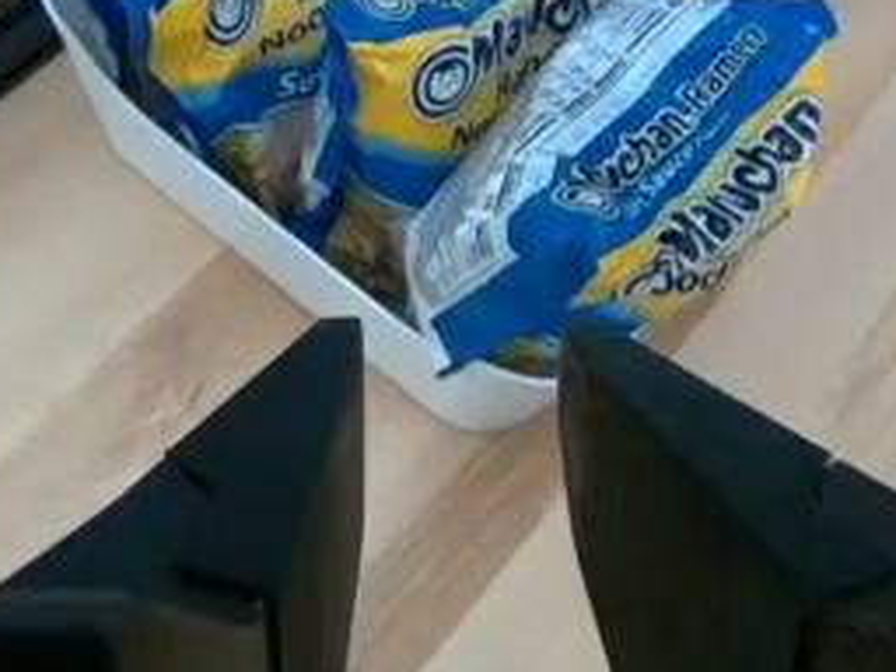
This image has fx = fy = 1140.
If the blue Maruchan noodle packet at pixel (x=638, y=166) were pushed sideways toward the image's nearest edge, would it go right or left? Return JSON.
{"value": "right"}

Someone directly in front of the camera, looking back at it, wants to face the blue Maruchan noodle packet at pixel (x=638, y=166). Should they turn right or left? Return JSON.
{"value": "left"}

